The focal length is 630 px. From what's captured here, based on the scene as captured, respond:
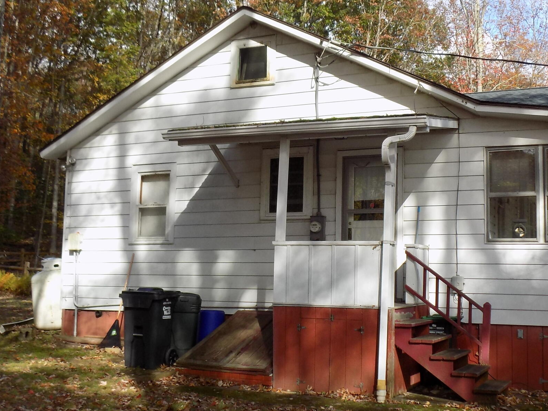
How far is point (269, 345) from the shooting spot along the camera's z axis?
971 centimetres

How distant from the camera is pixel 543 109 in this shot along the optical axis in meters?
8.45

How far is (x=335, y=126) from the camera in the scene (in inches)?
355

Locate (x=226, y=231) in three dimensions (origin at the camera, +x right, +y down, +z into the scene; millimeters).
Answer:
(-811, 452, 11297)

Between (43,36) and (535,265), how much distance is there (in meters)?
27.3

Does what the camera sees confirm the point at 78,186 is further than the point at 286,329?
Yes

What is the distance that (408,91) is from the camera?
10.0 metres

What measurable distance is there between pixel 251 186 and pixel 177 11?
2305 cm

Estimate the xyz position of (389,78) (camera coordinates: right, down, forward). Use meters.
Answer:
(1.91, -2.09, 10.21)

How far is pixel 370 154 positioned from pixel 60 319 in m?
7.34

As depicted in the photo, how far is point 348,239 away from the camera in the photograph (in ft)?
34.2

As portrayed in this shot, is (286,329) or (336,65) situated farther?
(336,65)

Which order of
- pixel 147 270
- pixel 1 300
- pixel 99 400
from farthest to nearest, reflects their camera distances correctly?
pixel 1 300 → pixel 147 270 → pixel 99 400

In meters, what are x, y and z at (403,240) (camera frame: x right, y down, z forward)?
(2.04, 0.55, 9.70)

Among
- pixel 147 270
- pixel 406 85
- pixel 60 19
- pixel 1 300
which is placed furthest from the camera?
pixel 60 19

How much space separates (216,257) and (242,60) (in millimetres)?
3627

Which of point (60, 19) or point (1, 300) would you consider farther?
point (60, 19)

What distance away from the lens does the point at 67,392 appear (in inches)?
330

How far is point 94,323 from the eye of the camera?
491 inches

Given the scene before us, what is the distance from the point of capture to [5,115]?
1078 inches

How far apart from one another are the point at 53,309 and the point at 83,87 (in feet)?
73.3

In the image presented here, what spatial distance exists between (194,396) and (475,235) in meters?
4.59

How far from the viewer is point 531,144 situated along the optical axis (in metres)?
8.87
